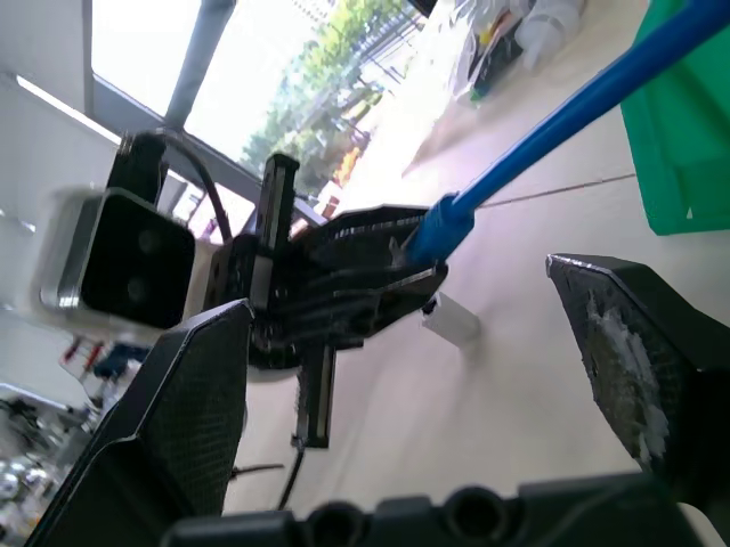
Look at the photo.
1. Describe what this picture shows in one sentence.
A wrist camera looks past its own gripper's black jaws at another black robot gripper holding a long, rod-like item above a pale tabletop, with large windows and trees behind.
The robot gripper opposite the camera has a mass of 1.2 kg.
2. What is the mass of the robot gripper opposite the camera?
1.2 kg
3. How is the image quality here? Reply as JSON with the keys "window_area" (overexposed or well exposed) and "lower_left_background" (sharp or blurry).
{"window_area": "overexposed", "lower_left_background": "blurry"}
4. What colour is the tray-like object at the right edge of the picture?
Green
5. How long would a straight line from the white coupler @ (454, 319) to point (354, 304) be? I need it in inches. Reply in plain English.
5.0 in
